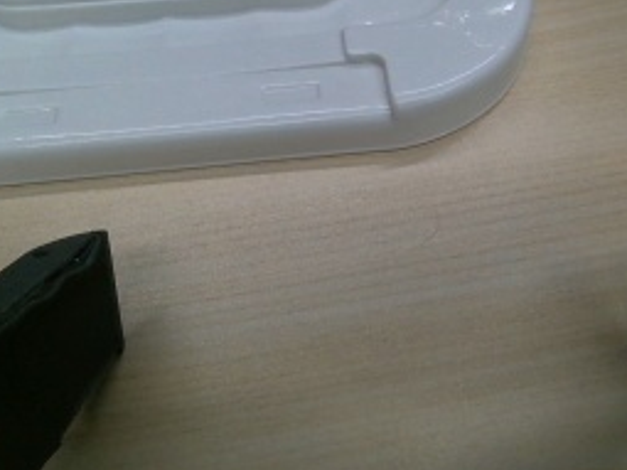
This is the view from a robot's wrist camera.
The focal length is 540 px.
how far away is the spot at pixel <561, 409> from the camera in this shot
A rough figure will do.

approximately 9 cm

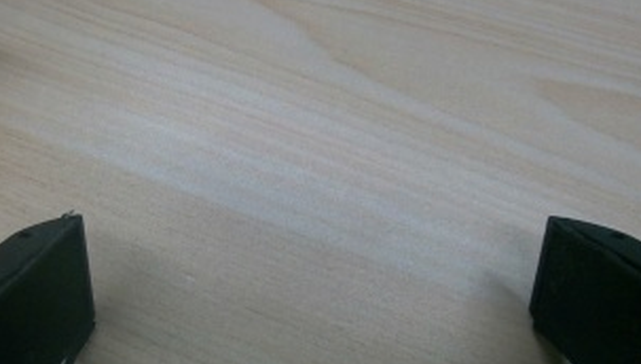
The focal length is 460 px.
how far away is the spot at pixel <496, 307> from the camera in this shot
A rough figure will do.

approximately 10 cm

